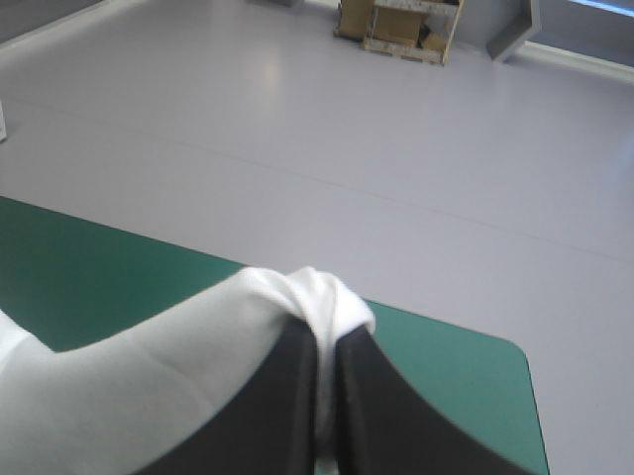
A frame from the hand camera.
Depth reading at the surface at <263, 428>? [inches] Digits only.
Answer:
2.8
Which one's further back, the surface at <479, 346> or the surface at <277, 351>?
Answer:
surface at <479, 346>
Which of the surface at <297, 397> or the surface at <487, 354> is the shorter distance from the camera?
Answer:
surface at <297, 397>
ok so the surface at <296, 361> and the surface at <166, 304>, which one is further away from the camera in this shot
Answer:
surface at <166, 304>
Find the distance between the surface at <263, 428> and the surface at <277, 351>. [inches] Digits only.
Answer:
1.0
